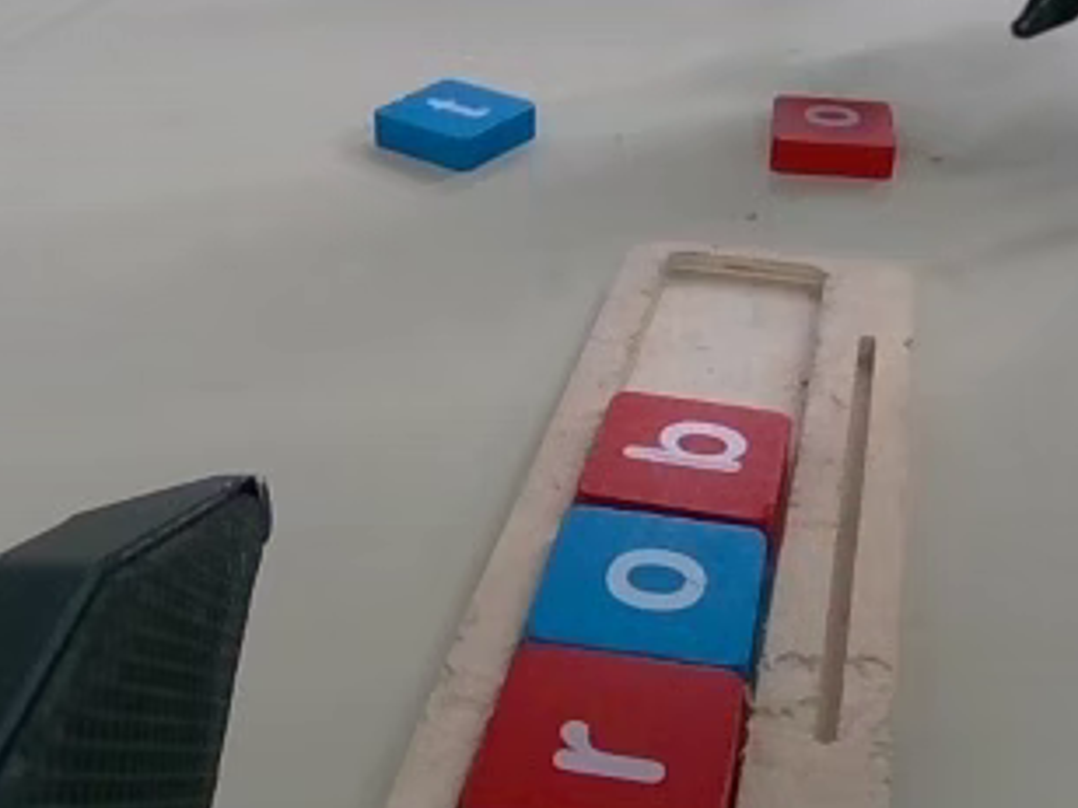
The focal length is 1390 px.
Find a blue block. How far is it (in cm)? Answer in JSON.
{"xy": [666, 589], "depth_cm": 20.5}
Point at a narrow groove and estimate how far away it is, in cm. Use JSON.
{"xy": [862, 386], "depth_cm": 27.1}
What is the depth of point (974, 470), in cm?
25.6
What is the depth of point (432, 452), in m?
0.25
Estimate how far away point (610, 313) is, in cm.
28.7
